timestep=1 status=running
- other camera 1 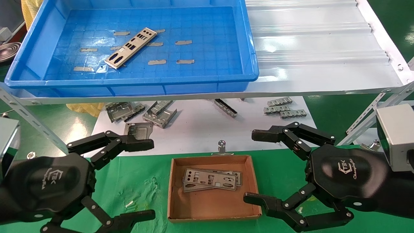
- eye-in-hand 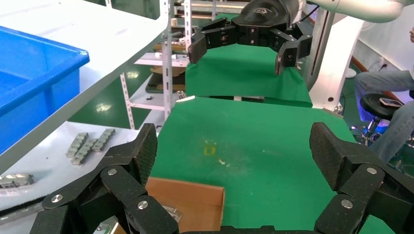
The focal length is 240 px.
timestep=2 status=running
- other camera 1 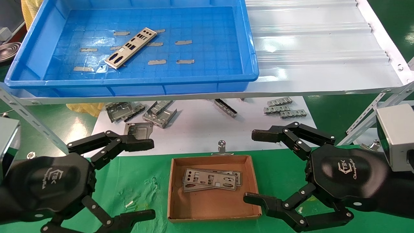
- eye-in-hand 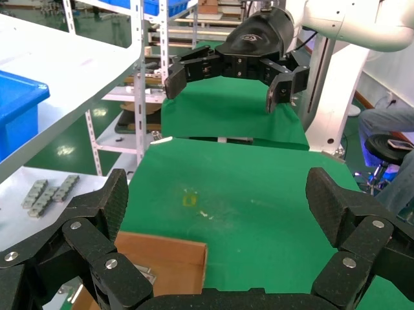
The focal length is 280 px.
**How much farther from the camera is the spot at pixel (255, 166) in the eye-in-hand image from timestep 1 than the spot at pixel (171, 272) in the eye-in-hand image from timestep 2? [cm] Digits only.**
12.5

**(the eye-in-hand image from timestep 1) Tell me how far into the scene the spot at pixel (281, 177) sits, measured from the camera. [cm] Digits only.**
59.7

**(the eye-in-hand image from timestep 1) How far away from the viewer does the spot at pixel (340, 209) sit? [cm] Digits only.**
8.1

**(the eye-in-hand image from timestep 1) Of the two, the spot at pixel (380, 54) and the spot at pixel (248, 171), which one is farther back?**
spot at pixel (380, 54)

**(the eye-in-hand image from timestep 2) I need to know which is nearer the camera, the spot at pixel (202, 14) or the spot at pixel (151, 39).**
spot at pixel (151, 39)

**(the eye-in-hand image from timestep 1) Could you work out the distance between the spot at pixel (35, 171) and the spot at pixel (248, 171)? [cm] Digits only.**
64.1

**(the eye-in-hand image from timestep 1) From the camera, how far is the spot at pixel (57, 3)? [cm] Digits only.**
67.0

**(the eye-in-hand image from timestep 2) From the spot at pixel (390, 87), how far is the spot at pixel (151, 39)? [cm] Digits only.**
252.3

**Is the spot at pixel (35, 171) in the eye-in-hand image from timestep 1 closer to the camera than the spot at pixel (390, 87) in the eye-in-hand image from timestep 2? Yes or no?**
Yes

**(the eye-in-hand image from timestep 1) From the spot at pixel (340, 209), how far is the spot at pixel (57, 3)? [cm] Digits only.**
82.0

